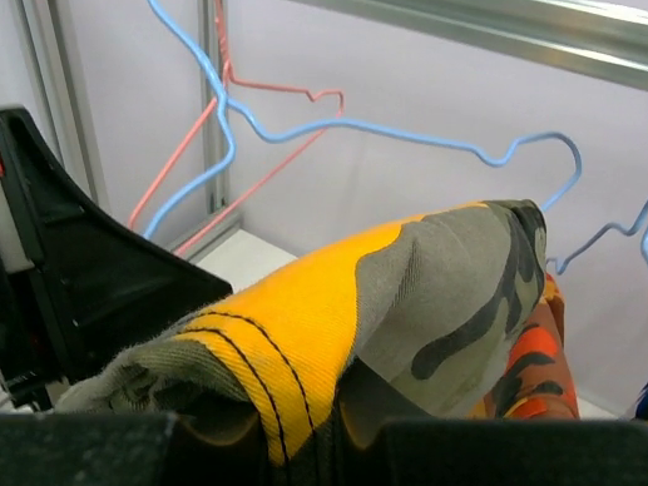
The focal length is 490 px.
Q: Estimate the distance from the camera to the camouflage trousers at pixel (444, 289). Measure in centimetres.
A: Roughly 15.4 cm from the viewpoint.
Q: Depth reading at the spot at pixel (548, 164) (centimetres)?
A: 58.9 cm.
Q: If I'm looking through this camera, how far away is the spot at pixel (1, 112) (centimetres)?
A: Maybe 14.6 cm.
Q: Along the camera's depth axis, how much farther is the spot at pixel (206, 213) than the spot at pixel (281, 383) (centimetres)?
A: Around 83.8 cm deeper.
Q: The spot at pixel (396, 153) is how far from the camera (centimetres)?
A: Somewhere near 68.9 cm.
